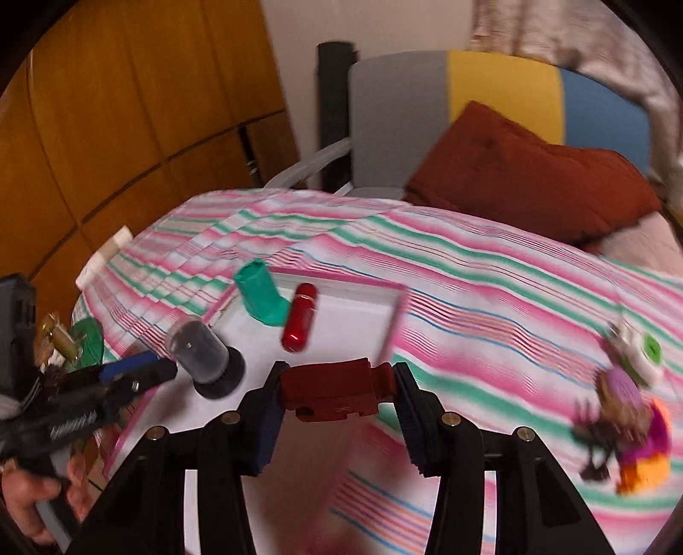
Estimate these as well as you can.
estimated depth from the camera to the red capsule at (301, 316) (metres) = 0.233
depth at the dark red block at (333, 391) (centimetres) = 9.8
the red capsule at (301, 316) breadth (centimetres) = 2.5
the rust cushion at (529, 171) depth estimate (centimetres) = 31.8
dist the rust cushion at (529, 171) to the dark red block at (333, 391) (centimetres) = 46.4
